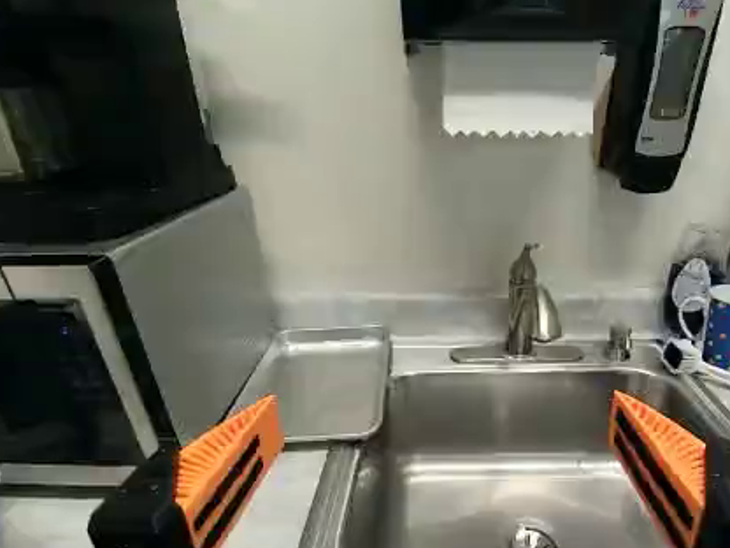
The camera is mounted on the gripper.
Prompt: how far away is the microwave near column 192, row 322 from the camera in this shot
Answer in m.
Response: 0.597

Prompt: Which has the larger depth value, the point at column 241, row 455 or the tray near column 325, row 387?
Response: tray near column 325, row 387

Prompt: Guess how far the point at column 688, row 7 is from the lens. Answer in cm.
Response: 53.5

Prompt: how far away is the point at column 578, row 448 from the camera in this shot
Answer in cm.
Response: 71.5

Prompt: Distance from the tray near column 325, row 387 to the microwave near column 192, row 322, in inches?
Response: 9.8

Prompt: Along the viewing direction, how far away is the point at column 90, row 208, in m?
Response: 0.497

